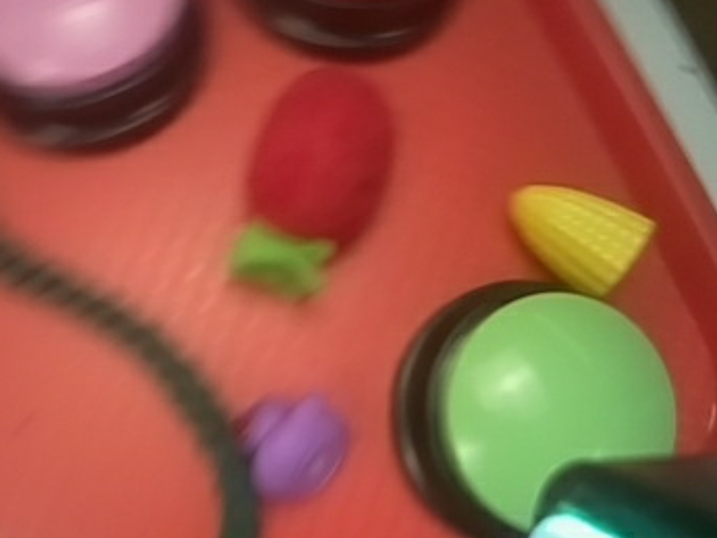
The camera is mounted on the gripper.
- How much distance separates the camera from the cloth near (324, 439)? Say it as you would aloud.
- cloth not visible
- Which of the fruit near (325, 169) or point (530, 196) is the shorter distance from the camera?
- the fruit near (325, 169)
